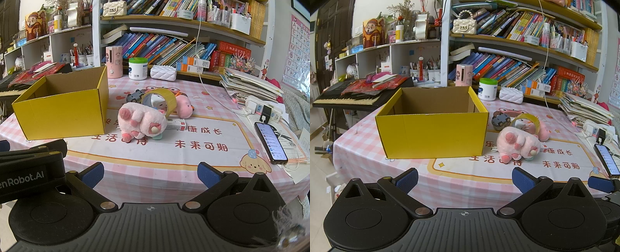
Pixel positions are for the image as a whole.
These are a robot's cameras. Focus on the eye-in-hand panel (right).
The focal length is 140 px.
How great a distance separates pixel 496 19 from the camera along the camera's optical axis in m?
0.600

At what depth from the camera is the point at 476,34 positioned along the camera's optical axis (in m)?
0.646

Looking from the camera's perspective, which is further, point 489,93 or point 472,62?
point 472,62

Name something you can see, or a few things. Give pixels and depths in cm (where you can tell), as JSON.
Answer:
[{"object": "yellowish tape roll", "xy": [527, 121]}, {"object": "open yellow cardboard box", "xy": [433, 134], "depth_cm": 30.2}, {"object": "small grey toy car", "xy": [500, 120], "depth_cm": 44.4}, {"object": "keyboard", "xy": [345, 97], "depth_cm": 67.0}, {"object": "pink plush pig", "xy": [518, 144], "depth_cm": 30.9}]

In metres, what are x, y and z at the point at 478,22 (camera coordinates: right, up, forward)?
(0.074, 0.618, 0.631)

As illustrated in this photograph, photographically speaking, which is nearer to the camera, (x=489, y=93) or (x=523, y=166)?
(x=523, y=166)

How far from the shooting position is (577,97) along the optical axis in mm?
575

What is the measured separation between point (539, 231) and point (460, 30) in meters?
0.821

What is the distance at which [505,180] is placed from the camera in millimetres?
298

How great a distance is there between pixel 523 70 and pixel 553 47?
235 millimetres

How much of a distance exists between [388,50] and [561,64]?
140.7cm

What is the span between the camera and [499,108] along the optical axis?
25.14 inches

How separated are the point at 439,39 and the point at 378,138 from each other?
23.58 inches

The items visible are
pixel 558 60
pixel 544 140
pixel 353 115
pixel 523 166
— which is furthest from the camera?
pixel 353 115

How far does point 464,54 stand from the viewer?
72.4 centimetres

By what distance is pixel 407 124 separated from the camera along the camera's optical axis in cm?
28.1

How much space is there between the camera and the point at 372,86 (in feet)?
2.169

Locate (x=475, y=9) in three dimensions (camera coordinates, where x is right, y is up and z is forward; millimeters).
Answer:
(54, 682, 578)
